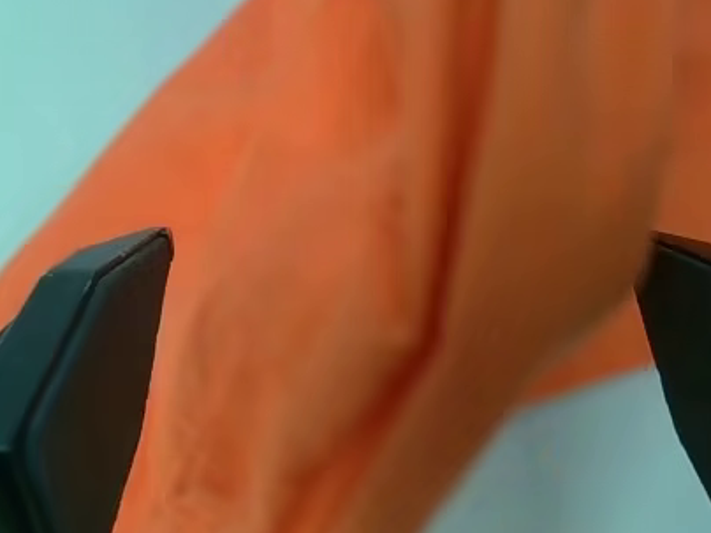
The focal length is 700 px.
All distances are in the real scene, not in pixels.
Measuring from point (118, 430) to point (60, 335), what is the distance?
1.7 centimetres

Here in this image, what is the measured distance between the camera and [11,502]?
0.063 metres

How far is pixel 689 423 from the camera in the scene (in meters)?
0.091

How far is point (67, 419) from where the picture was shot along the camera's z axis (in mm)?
67

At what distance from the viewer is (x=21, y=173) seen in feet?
0.905

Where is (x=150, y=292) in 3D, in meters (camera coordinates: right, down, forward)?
(-0.027, 0.003, 0.093)

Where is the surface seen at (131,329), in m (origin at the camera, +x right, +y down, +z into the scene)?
(-0.028, 0.008, 0.085)

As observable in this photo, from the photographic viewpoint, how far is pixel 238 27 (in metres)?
0.252

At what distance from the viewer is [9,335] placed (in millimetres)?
70

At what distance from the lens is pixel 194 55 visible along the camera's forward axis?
257 millimetres

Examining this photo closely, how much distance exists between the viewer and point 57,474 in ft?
0.216

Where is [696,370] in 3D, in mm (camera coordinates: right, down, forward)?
(42, 13, 89)

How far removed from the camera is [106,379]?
0.251ft
